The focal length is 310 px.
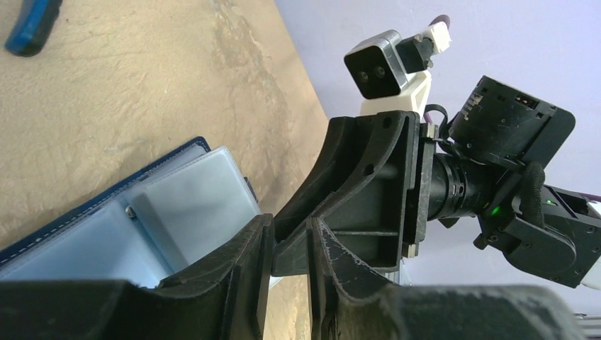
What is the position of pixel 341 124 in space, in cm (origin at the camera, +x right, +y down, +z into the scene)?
(2.7, -3.6, 22.8)

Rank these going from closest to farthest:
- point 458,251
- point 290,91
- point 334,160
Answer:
point 334,160 → point 290,91 → point 458,251

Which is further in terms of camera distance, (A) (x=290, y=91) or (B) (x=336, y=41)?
(B) (x=336, y=41)

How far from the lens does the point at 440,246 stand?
615 mm

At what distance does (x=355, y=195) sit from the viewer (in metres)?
0.189

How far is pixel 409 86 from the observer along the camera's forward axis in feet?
0.721

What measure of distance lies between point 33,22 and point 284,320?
25.3 cm

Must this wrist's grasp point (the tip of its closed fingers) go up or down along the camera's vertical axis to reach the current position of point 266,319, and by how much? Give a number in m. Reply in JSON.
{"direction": "down", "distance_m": 0.093}

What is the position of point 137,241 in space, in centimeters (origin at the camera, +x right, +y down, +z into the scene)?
(-8.9, 3.6, 16.0)

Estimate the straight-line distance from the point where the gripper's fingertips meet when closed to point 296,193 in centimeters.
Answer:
6.9

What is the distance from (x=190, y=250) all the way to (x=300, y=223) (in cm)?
6.5

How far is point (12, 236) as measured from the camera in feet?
0.394

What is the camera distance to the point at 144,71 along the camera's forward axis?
19.5 centimetres

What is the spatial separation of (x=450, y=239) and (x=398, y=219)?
1.567 ft

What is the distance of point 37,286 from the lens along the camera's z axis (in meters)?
0.033

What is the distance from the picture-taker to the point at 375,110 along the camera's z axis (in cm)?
24.1

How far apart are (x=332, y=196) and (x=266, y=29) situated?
0.882ft

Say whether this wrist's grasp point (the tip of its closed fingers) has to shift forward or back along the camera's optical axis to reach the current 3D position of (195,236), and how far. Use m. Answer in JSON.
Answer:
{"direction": "forward", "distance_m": 0.020}

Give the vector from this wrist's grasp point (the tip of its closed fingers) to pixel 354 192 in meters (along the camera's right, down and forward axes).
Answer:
(0.037, -0.013, 0.034)

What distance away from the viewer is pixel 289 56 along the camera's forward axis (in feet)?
1.345

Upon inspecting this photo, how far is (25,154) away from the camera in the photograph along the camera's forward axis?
130 millimetres

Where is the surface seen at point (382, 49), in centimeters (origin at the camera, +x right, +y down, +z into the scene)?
(5.3, -8.4, 20.7)

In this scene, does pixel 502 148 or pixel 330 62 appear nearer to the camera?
pixel 502 148

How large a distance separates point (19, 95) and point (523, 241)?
1.040ft

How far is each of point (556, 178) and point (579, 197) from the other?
264mm

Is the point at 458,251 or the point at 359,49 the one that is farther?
the point at 458,251

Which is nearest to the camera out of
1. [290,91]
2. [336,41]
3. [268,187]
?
[268,187]
